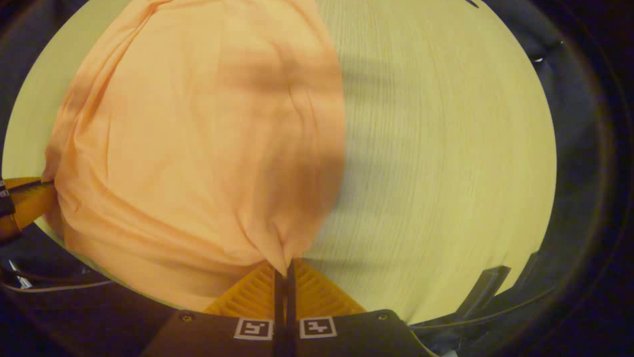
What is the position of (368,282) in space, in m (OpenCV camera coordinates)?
(0.041, 0.087, 0.140)

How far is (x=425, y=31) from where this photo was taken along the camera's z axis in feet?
0.494

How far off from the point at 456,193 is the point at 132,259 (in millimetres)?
276

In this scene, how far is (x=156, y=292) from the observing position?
12.4cm

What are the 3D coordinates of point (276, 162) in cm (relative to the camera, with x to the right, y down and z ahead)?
(-2.4, -1.1, 12.7)

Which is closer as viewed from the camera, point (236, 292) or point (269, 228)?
point (236, 292)

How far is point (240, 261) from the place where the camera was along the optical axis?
0.417ft

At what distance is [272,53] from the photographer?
4.95 inches

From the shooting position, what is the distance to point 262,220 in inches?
4.96

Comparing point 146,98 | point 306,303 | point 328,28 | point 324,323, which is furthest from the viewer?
point 328,28

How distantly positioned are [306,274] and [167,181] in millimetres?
114

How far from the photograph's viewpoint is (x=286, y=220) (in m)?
0.130

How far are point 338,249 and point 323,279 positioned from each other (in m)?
0.028

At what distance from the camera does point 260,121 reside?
0.412 feet

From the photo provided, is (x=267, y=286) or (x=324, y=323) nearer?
(x=324, y=323)

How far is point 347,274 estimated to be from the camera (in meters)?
0.138

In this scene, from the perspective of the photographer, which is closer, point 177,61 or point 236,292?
point 236,292

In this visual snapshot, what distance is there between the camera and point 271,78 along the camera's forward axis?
127 mm

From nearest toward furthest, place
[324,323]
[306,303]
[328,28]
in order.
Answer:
[324,323] → [306,303] → [328,28]

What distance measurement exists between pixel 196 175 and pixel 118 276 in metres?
0.164

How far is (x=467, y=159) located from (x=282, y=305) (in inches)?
7.05

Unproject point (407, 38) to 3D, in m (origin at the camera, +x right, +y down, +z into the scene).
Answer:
(0.092, -0.143, 0.146)
